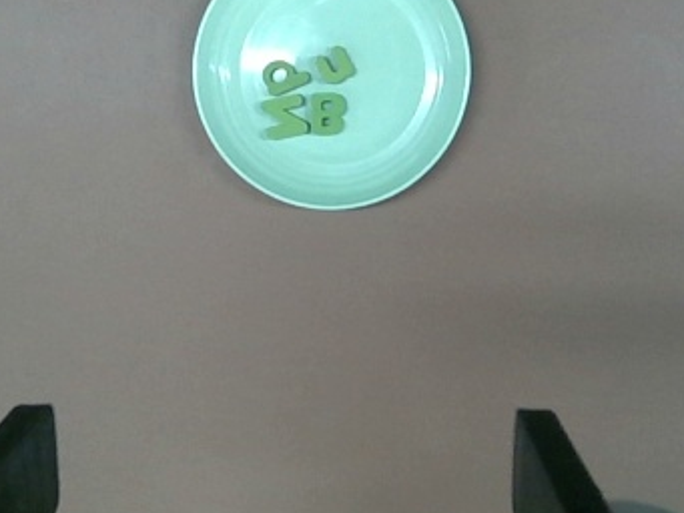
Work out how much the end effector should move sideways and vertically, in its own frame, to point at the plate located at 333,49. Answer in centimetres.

right 1.0 cm; up 10.7 cm

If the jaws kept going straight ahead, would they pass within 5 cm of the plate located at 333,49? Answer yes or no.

no

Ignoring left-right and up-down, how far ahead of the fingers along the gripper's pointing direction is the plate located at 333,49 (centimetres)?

approximately 42.3 cm

